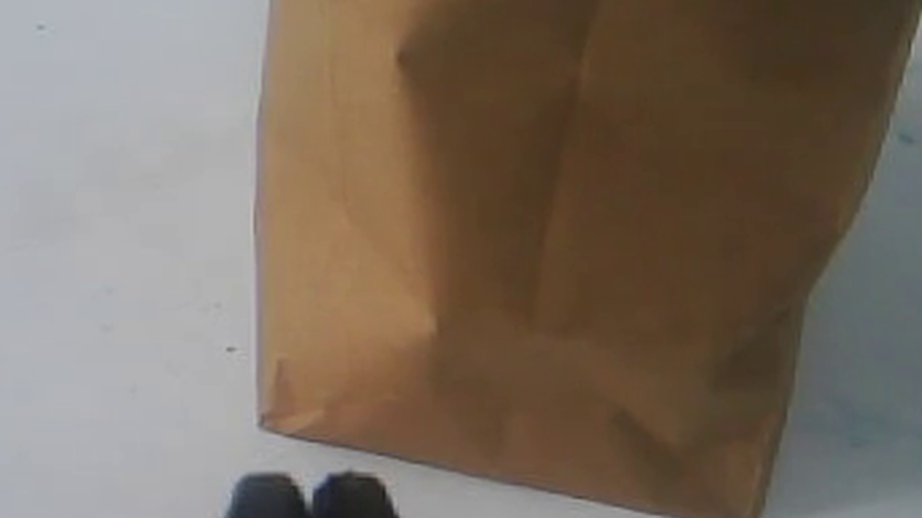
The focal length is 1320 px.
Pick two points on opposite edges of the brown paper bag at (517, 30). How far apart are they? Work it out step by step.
True size ≈ 14.4 cm
Edges: (273, 2), (899, 76)
Apparent size = sqrt((899 - 273)^2 + (76 - 2)^2) = 630 px
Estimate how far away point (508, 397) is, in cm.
34.4
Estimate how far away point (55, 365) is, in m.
0.398
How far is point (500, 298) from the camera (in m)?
0.324
